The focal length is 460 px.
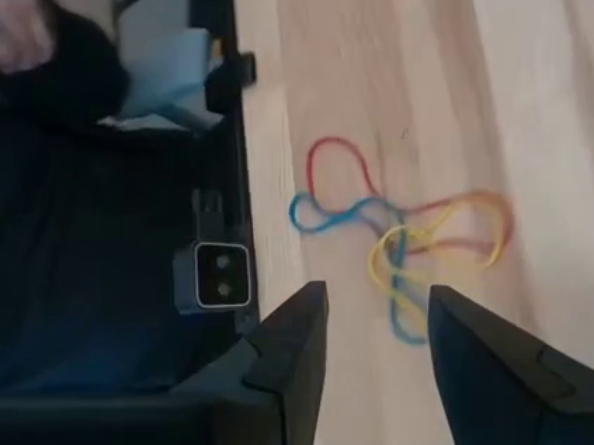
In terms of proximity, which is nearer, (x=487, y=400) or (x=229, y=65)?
(x=487, y=400)

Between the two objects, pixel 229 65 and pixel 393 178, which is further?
pixel 229 65

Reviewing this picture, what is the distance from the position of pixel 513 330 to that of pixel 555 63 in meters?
0.187

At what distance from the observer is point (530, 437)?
0.059 m

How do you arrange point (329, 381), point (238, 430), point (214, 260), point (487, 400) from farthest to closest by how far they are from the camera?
point (214, 260), point (329, 381), point (487, 400), point (238, 430)

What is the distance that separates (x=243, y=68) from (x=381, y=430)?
27.1cm

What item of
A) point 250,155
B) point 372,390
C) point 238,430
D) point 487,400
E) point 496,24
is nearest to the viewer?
point 238,430

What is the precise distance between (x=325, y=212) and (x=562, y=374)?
23.7 cm

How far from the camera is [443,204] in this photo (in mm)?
242

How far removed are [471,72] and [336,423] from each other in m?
0.218

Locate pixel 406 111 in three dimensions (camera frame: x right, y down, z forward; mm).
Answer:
(65, -65, 263)

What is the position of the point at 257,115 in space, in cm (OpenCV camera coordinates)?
(-2.9, -8.0, 34.8)

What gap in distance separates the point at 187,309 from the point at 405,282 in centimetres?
13.9

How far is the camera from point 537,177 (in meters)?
0.211

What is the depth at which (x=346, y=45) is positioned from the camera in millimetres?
298

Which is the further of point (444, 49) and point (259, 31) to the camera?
point (259, 31)

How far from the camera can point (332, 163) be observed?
296mm

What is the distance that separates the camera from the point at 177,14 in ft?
6.527

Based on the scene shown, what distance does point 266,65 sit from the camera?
34.8 cm

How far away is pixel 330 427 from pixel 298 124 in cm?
19.9

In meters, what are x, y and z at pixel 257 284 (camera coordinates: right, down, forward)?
(-0.027, 0.044, 0.330)

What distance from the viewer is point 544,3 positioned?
21.6 centimetres

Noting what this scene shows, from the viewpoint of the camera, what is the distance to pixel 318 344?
84 millimetres
